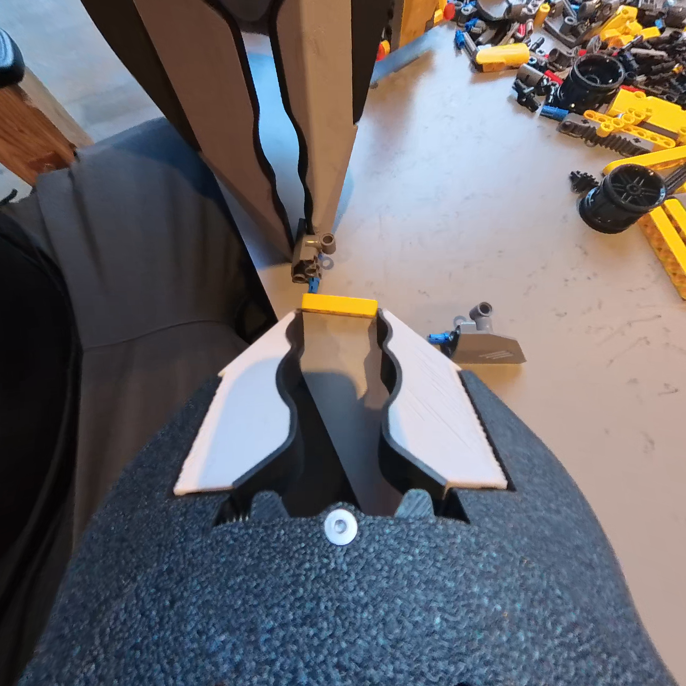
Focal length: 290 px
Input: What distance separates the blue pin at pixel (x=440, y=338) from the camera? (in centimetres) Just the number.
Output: 14.5
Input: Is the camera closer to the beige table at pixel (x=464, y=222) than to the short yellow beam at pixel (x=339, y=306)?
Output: no
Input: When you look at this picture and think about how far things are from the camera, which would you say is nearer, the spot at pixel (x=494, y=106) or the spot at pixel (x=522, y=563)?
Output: spot at pixel (x=522, y=563)
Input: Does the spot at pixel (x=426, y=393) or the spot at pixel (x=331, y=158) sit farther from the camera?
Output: spot at pixel (x=331, y=158)
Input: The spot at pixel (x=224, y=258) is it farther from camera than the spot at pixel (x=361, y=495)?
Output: yes
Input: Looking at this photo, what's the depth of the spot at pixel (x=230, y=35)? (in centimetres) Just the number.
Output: 9.1
